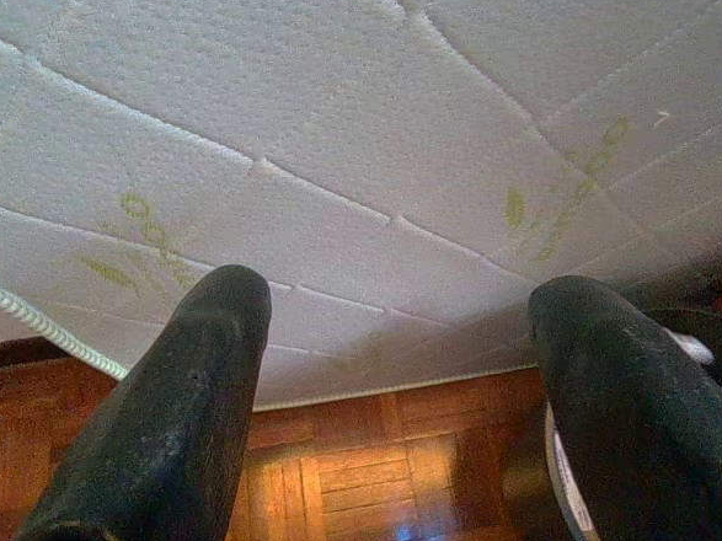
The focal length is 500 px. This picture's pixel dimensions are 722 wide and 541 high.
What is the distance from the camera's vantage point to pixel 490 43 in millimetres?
226

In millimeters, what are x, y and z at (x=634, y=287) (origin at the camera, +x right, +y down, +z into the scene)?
(280, 17, 509)

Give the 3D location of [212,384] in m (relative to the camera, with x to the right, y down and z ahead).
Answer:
(-0.020, 0.015, 0.067)

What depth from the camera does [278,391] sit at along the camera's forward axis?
2.044 ft

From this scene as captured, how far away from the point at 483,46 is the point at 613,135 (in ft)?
0.394

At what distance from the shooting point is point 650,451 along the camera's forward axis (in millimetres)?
63

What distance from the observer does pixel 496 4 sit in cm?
20.9

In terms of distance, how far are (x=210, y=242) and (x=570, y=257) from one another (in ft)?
0.966

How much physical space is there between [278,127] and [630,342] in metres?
0.208

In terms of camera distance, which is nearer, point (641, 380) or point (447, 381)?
point (641, 380)

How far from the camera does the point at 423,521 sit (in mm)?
650

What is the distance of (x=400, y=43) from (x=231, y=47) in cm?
7.2

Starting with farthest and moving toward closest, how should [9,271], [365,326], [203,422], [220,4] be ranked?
[365,326]
[9,271]
[220,4]
[203,422]

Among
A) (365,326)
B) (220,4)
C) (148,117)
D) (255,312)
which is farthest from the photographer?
(365,326)

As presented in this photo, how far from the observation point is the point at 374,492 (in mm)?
665

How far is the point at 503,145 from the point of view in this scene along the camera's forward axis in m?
0.286

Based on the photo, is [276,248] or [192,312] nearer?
[192,312]

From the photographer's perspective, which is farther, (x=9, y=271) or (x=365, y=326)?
(x=365, y=326)

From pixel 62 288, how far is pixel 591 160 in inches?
14.25

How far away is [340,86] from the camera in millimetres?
232

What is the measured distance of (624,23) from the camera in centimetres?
22.8

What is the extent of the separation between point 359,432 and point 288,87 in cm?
57.0

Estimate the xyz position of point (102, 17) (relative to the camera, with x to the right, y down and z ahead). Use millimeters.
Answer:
(-98, -96, 188)
